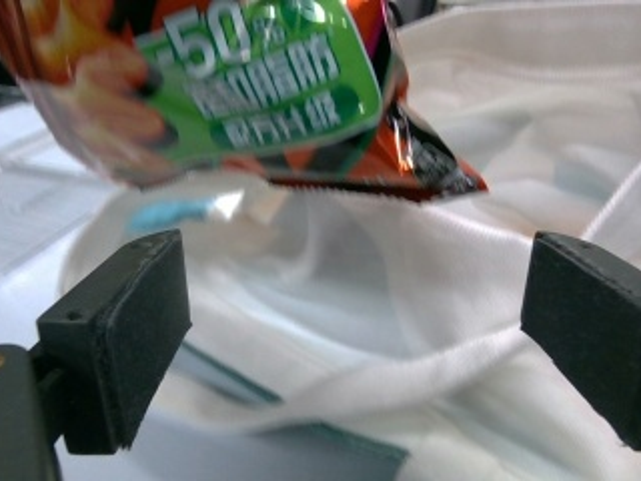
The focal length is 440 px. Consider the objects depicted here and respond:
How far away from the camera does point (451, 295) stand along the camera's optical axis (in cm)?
18.2

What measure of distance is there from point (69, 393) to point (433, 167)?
125 millimetres

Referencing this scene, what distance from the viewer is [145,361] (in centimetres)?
7.7

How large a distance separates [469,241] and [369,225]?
0.144ft

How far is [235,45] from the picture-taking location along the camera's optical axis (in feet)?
0.420

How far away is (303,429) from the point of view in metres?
0.190

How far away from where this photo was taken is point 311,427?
19.1 centimetres

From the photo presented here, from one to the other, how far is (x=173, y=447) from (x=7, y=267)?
205mm

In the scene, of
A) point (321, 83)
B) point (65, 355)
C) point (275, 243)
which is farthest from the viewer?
point (275, 243)

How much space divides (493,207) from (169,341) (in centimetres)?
23.7

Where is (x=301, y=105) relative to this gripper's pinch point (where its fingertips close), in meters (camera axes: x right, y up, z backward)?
(-0.017, 0.048, -0.023)

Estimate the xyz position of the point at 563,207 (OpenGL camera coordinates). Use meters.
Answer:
(0.139, 0.019, -0.244)

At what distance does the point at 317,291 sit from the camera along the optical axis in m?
0.222

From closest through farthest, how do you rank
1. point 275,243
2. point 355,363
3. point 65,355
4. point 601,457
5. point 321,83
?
point 65,355
point 321,83
point 601,457
point 355,363
point 275,243

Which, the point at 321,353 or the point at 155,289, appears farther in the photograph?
the point at 321,353

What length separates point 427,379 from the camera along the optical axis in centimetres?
15.8

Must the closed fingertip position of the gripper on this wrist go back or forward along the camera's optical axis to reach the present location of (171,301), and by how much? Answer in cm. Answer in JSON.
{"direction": "back", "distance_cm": 2.3}

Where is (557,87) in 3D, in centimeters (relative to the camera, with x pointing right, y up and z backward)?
(11.5, 7.4, -20.7)

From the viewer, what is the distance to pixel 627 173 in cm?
21.7

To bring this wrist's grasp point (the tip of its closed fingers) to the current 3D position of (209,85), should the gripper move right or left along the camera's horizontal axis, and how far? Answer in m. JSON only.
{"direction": "left", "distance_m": 0.046}

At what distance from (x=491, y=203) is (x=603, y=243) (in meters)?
0.137

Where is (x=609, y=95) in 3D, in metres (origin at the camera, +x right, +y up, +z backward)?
(0.138, 0.069, -0.202)

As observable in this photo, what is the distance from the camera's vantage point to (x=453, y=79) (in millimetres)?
228

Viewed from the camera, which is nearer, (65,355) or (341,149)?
(65,355)

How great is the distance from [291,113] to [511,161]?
0.173 m

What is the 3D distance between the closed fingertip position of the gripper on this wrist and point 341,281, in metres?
0.102
